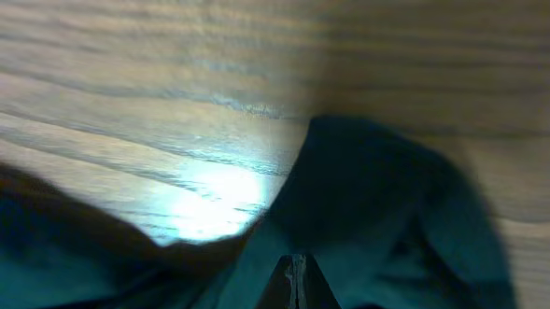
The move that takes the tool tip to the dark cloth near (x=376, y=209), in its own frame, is three centimetres right, zero centimetres up and four centimetres forward.
